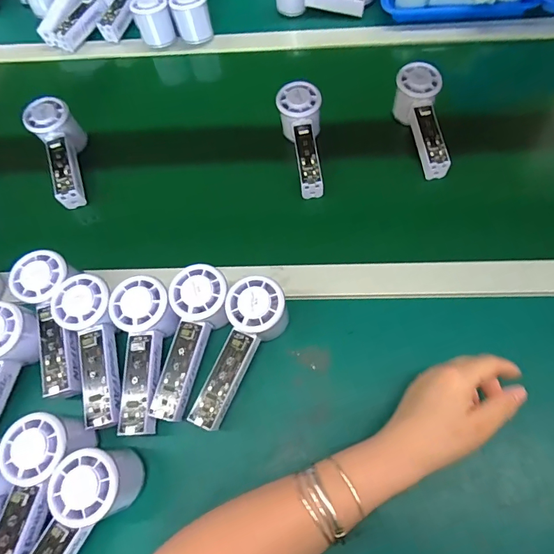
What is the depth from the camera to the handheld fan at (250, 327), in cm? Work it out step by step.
Edges: (267, 277), (216, 430)
Physical size across the line of sight ≈ 16.2 cm
Size in the image = sqrt((267 - 216)^2 + (430 - 277)^2) = 161 px
Focal length ≈ 410 px
Depth = focal length * physical size / size in the image = 410 * 16.2 / 161 = 41.3 cm
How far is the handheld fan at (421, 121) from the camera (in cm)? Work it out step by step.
Edges: (414, 61), (427, 180)
Physical size across the line of sight ≈ 15.8 cm
Size in the image = sqrt((427 - 414)^2 + (180 - 61)^2) = 120 px
Depth = focal length * physical size / size in the image = 410 * 15.8 / 120 = 54.0 cm
